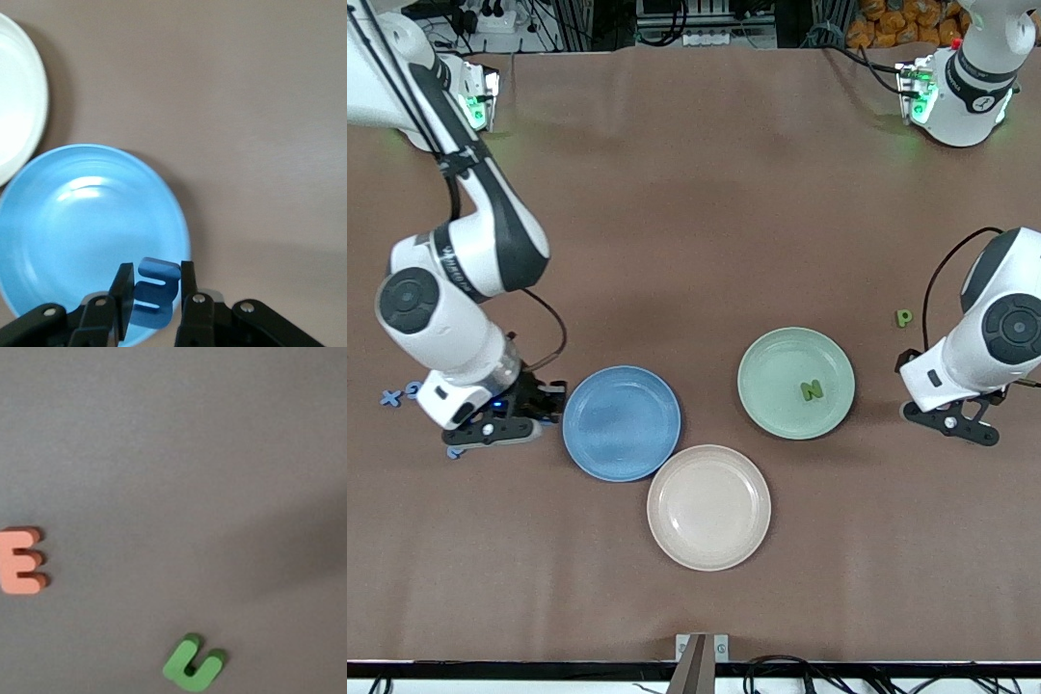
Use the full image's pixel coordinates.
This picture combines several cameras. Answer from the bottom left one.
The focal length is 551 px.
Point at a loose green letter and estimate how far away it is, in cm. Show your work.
Location: (191, 666)
Endpoints: (173, 650), (214, 678)
Size in pixels = √((214 - 173)² + (678 - 650)²) = 50 px
Physical size ≈ 2.4 cm
Distance from the camera = focal length · physical size / size in pixels = 551 · 2.4 / 50 = 26.4 cm
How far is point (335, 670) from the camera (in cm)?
27.1
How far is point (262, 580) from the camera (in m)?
0.26
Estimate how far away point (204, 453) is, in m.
0.25
